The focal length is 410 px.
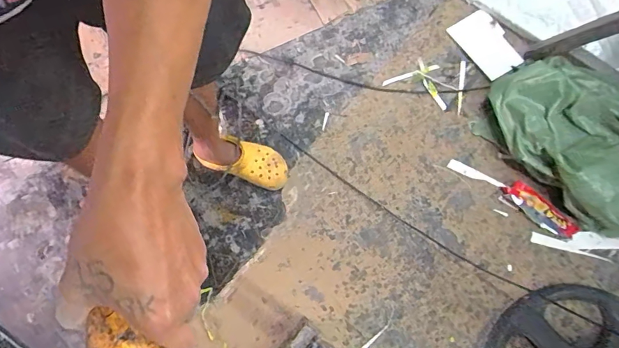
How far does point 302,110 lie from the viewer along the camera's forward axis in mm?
1211

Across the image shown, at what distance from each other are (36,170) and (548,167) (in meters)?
1.41

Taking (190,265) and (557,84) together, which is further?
(557,84)

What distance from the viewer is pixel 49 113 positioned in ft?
1.97

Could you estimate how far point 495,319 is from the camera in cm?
105.4

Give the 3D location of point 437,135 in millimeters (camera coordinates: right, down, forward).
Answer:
(376, -112, 1192)

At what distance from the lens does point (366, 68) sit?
48.92 inches

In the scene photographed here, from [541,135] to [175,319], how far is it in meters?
1.11

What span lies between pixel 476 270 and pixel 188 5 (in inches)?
40.27

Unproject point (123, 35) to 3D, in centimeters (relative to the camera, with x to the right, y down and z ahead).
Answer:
(-12.4, -9.2, 27.2)

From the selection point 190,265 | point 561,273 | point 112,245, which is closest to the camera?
point 112,245

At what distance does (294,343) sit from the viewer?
551mm

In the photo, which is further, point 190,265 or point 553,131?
point 553,131

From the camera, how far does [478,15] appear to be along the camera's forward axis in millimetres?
1327

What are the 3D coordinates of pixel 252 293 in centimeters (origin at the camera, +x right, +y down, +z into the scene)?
(-14.8, 30.7, 105.2)

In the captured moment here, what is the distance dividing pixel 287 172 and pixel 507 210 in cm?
62.3

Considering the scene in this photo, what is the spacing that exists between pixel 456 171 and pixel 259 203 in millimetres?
567

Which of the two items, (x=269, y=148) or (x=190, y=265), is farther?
(x=269, y=148)

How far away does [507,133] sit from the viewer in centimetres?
112.4

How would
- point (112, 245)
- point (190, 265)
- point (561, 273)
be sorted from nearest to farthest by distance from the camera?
point (112, 245) < point (190, 265) < point (561, 273)

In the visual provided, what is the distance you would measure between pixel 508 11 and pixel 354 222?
34.03 inches

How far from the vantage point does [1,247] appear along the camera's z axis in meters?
1.11

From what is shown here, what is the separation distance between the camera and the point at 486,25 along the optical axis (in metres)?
1.31
